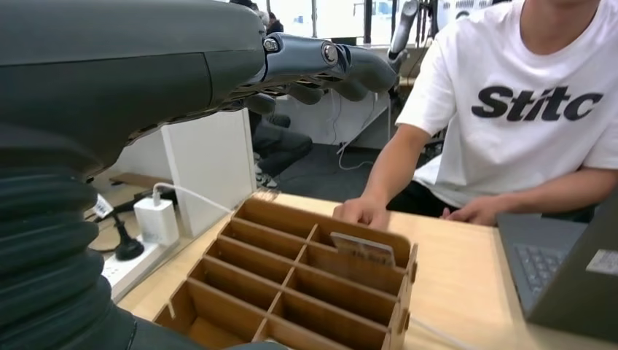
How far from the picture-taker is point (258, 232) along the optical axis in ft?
1.090

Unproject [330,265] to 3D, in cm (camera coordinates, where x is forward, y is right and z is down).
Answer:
(30.2, 2.0, 8.4)

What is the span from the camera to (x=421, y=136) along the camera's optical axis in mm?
700

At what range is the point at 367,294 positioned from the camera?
267mm

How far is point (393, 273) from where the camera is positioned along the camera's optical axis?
10.77 inches

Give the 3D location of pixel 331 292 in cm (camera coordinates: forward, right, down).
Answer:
(28.4, 1.9, 10.4)

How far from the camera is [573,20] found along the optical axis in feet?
1.902

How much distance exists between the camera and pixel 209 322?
0.320 metres

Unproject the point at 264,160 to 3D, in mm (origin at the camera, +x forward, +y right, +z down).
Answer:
(2003, -291, -114)

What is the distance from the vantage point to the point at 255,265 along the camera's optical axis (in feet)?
1.041

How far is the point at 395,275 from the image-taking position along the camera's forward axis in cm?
27.4

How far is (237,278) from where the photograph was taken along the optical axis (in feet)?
0.990
